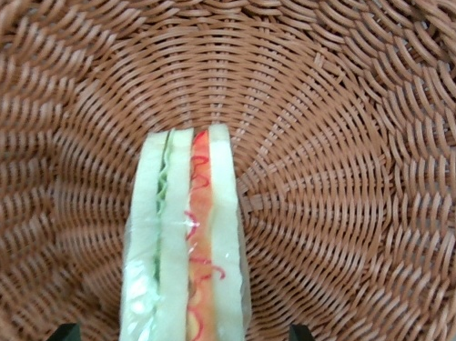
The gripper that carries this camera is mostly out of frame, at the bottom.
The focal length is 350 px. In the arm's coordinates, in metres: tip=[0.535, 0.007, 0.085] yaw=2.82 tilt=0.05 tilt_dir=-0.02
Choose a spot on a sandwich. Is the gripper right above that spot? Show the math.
Sandwich: pixel (184, 322)
Where the gripper would land: (187, 330)
Offset right in the picture: about 0.002 m
Offset up in the picture: about 0.016 m
Picture right, in the arm's axes = (cos(yaw), sin(yaw)) = (cos(2.82), sin(2.82)) = (-0.949, 0.316)
Picture up, in the arm's axes = (-sin(yaw), cos(yaw)) = (-0.316, -0.949)
Move = offset right * picture right + offset up * picture up = 0.002 * (-0.949, 0.316) + 0.016 * (-0.316, -0.949) = (-0.007, -0.015) m
New position = tip + move = (0.535, 0.007) + (-0.007, -0.015) = (0.528, -0.008) m
Distance to move = sqrt((-0.007)^2 + (-0.015)^2) = 0.017 m
Lined up (within 0.02 m)? 0.017 < 0.02, so yes
